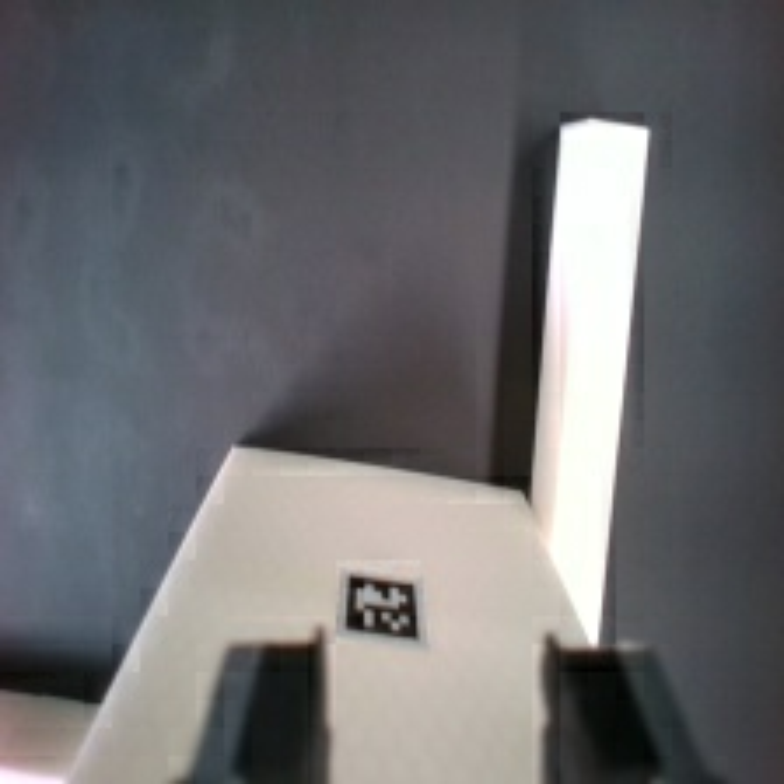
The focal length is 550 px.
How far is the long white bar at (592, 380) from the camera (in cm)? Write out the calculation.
Real size: about 3.2 cm
Edges: (541, 376), (625, 384)
Apparent size = sqrt((625 - 541)^2 + (384 - 376)^2) = 84 px
Depth = focal length * real size / apparent size = 550 * 3.2 / 84 = 21.0 cm
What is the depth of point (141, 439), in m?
0.22
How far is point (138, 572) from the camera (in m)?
0.23
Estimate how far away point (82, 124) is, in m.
0.21
